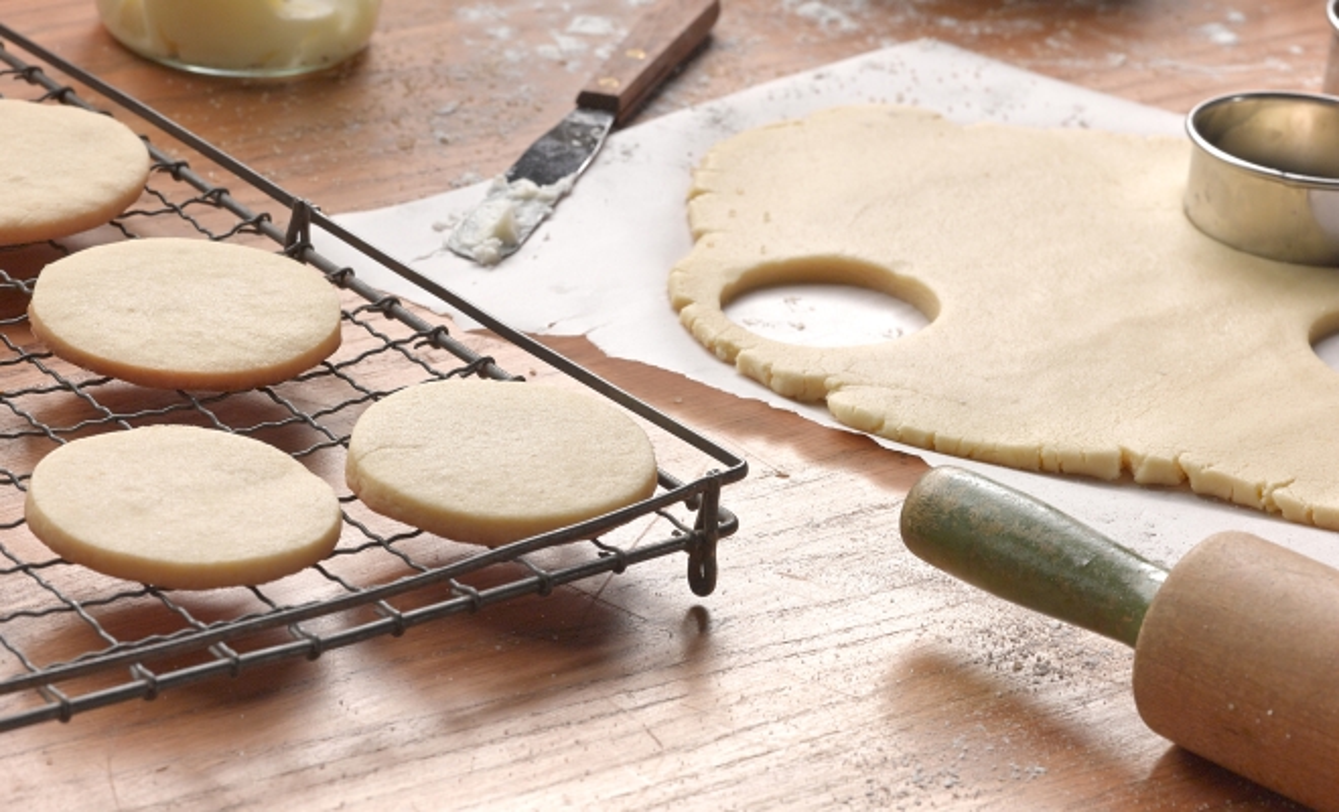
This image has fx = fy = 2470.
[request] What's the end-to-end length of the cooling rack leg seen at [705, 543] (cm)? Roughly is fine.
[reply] Approx. 3cm.
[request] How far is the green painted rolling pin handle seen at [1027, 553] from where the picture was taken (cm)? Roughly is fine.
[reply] Approx. 57cm.
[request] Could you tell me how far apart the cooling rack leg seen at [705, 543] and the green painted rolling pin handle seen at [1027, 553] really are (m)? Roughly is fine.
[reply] Approx. 0.08m.
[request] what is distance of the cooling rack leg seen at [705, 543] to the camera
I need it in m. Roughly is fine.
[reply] Approx. 0.58m.
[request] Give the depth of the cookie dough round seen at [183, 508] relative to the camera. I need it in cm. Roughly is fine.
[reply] Approx. 56cm.
